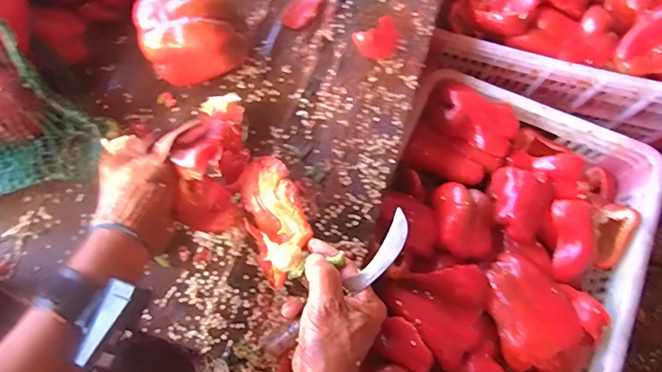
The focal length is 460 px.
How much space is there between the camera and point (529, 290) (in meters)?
0.576

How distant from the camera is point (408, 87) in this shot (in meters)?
0.588

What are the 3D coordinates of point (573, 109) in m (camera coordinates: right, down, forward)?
(0.418, -0.131, 0.785)

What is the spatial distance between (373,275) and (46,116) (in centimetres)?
39.0

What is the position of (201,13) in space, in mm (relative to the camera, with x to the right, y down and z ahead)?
(-143, -191, 504)

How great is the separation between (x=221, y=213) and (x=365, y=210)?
17.2 cm

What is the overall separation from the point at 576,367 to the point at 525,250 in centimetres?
15.3

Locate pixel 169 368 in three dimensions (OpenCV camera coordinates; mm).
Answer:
(-292, 330, 826)

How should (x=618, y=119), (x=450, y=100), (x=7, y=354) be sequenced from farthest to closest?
(x=618, y=119)
(x=450, y=100)
(x=7, y=354)

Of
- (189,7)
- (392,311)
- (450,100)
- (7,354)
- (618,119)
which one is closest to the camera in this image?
(7,354)

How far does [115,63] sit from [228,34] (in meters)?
0.172

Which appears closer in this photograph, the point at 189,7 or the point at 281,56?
the point at 189,7

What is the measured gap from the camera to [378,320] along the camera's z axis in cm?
40.2

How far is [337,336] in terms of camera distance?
0.377 metres

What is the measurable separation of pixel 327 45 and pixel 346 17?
0.051 meters

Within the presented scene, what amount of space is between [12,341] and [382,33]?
494 millimetres

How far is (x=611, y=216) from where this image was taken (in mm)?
624

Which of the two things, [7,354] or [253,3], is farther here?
[253,3]

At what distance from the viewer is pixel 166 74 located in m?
0.544

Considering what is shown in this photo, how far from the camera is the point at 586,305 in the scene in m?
0.576

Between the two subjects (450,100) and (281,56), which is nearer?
(281,56)

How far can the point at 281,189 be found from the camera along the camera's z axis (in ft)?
1.429

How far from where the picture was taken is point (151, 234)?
1.365 feet
